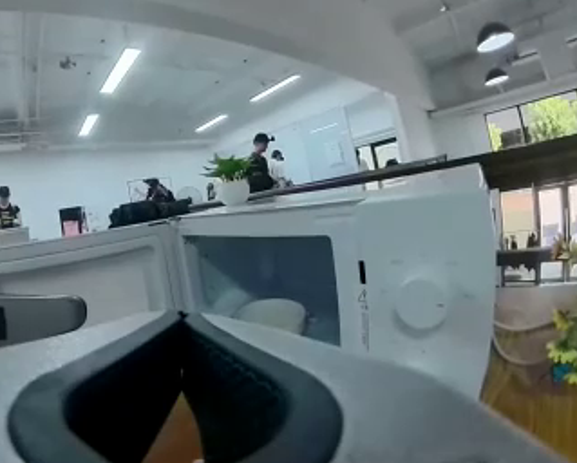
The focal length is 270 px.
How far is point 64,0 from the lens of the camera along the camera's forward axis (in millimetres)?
720

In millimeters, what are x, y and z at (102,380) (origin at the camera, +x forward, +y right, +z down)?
(59, -46, 43)

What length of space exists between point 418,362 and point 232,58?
4573 mm

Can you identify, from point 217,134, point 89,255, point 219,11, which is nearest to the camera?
point 89,255

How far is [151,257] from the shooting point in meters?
0.42

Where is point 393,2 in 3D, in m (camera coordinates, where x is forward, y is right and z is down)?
(3.307, 1.802, -3.159)

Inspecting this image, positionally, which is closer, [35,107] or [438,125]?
[35,107]

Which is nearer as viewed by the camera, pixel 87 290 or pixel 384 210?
pixel 384 210

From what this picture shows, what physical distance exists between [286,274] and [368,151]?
4832mm

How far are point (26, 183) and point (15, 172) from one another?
31.5 cm

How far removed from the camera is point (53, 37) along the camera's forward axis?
186.0 centimetres

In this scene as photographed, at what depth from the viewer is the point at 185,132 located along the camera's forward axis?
16.162ft

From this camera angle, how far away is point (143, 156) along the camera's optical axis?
4.60 meters

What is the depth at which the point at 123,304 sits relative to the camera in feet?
1.29

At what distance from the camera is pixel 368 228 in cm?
23.0

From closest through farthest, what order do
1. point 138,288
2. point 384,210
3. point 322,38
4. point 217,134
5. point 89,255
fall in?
point 384,210 → point 89,255 → point 138,288 → point 322,38 → point 217,134

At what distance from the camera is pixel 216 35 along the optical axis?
153.9cm

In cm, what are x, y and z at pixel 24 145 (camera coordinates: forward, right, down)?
(320.8, -467.2, -144.1)

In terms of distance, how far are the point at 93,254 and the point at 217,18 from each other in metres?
1.73

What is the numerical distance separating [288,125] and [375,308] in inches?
212.75

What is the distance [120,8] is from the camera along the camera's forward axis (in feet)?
3.13

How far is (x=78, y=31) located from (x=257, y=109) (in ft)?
11.99

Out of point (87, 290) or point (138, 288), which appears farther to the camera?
point (138, 288)
